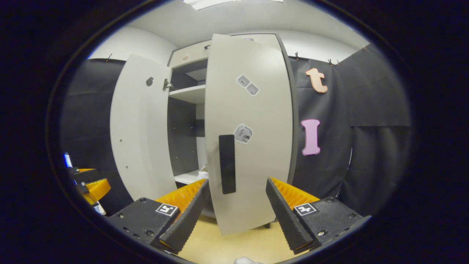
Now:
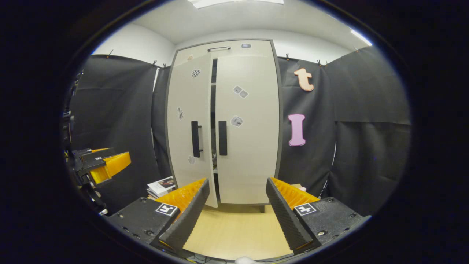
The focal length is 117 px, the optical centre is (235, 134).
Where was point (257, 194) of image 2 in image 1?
[264, 215]
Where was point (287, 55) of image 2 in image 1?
[296, 54]
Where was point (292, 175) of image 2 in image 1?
[305, 186]
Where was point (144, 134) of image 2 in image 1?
hidden
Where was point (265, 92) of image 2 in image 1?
[275, 93]
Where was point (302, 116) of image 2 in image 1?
[317, 122]
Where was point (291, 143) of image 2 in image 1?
[304, 152]
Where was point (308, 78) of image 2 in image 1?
[321, 79]
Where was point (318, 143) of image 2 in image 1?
[334, 150]
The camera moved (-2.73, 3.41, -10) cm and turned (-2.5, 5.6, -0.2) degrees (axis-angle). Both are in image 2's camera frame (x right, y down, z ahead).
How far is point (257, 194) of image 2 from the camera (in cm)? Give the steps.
In image 1: (264, 215)
Lens distortion: too large to triangulate
Depth ~ 48.0 cm
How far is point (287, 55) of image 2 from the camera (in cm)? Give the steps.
In image 1: (296, 54)
Lens distortion: too large to triangulate
Depth ~ 85.5 cm
